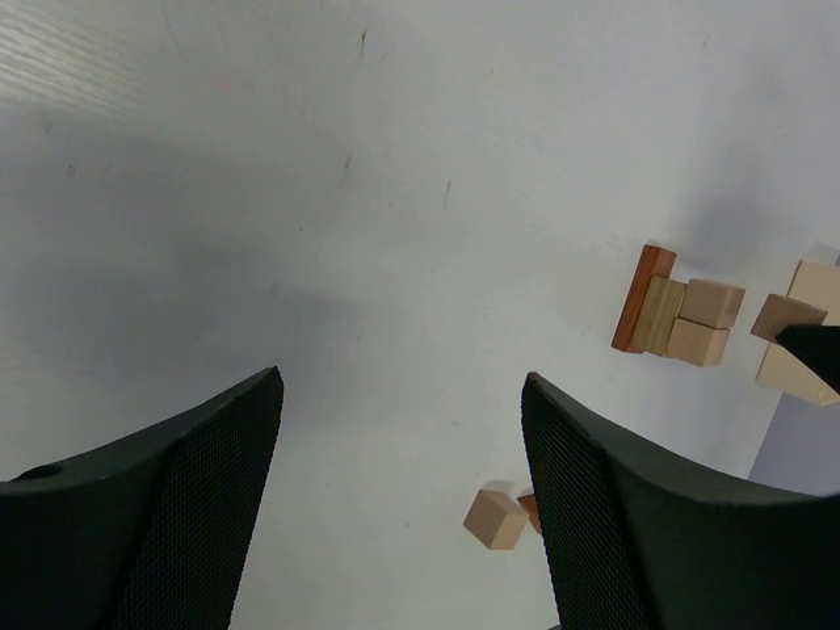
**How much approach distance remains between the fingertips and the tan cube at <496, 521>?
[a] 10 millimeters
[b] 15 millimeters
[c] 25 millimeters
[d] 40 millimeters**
d

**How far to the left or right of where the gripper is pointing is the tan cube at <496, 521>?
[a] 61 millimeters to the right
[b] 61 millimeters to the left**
a

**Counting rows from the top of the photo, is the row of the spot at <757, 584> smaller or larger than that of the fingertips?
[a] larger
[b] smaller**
a

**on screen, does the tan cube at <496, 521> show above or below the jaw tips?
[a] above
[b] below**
b

